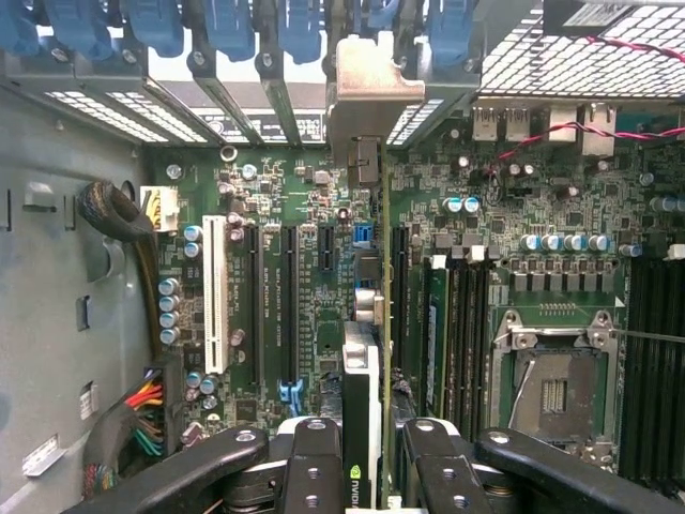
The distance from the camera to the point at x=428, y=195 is 24.0 cm.
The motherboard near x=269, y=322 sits 24.2 cm from the camera.
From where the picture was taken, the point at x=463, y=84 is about 12.9 cm away.
